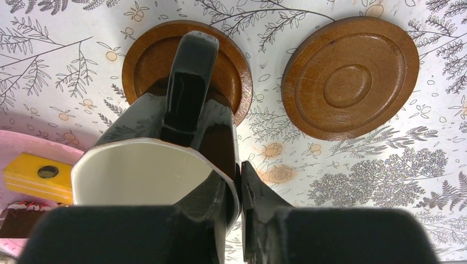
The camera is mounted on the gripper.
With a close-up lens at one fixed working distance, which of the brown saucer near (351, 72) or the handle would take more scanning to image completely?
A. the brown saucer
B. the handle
A
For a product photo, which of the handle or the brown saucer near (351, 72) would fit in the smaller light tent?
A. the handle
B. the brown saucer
A
